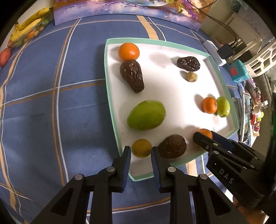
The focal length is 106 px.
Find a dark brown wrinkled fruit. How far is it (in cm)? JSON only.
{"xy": [172, 146], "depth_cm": 13.4}
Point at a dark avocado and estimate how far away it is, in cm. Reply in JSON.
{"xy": [132, 75], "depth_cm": 14.3}
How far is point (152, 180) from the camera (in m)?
0.14
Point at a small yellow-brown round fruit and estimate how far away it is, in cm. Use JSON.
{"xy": [141, 147], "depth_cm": 12.1}
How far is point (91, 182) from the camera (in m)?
0.06
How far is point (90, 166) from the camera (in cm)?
12.8
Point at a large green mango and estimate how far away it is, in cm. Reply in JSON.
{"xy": [147, 115], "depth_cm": 12.6}
